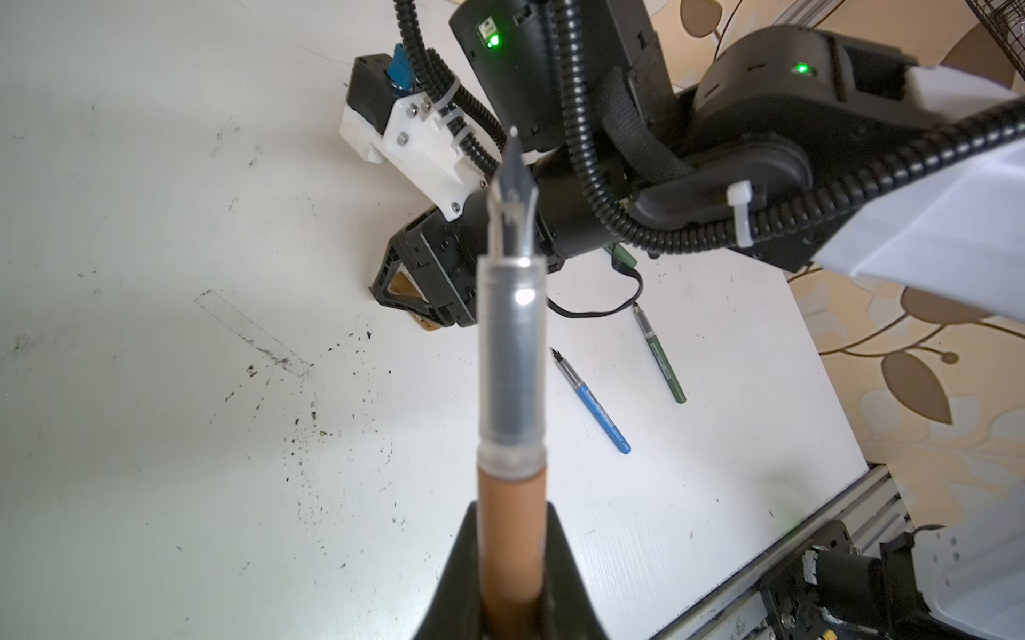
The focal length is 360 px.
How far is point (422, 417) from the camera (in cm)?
28.7
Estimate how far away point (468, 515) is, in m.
0.085
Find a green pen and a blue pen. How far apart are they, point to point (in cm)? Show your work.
Green pen: pixel (638, 314), depth ≈ 43.4 cm
Blue pen: pixel (578, 385), depth ≈ 35.7 cm
Gap across the image ≈ 11.0 cm
Depth gap = 43.4 − 35.7 = 7.7 cm
Total distance = √(gap across the image² + depth gap²) = √(11.0² + 7.7²) = 13.4 cm
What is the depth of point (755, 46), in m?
0.133
